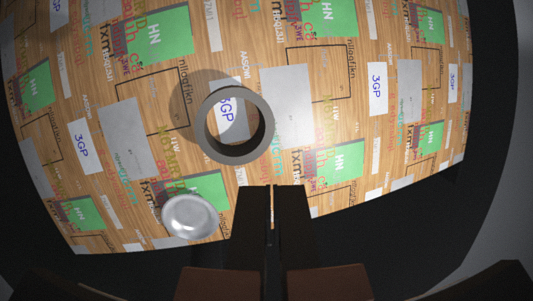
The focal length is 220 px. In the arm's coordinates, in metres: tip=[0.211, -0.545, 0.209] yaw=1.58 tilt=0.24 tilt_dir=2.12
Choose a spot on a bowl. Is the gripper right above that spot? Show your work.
Bowl: pixel (190, 217)
Where the gripper would land: (237, 111)
Offset right in the image ≈ -0.097 m
Offset up in the image ≈ -0.170 m
Image right, in the arm's axes = (cos(yaw), sin(yaw)) = (cos(1.58), sin(1.58)) = (-0.009, 1.000)
Image up, in the arm's axes = (-sin(yaw), cos(yaw)) = (-1.000, -0.009)
Move = offset right × image right + offset up × image up = -0.097 × (-0.009, 1.000) + (-0.170) × (-1.000, -0.009) = (0.171, -0.095) m
Target = tip + move = (0.211, -0.545) + (0.171, -0.095) = (0.382, -0.640) m
Length of the move = √(0.171² + (-0.095)²) = 0.196 m
Lined up (within 0.02 m)? 0.196 ≥ 0.02, so no
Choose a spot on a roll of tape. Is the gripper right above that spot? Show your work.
Roll of tape: pixel (242, 149)
Where the gripper would land: (237, 111)
Offset right in the image ≈ 0.002 m
Offset up in the image ≈ -0.049 m
Image right, in the arm's axes = (cos(yaw), sin(yaw)) = (cos(1.58), sin(1.58)) = (-0.009, 1.000)
Image up, in the arm's axes = (-sin(yaw), cos(yaw)) = (-1.000, -0.009)
Move = offset right × image right + offset up × image up = 0.002 × (-0.009, 1.000) + (-0.049) × (-1.000, -0.009) = (0.049, 0.002) m
Target = tip + move = (0.211, -0.545) + (0.049, 0.002) = (0.260, -0.543) m
Length of the move = √(0.049² + 0.002²) = 0.049 m
Lined up (within 0.02 m)? 0.049 ≥ 0.02, so no
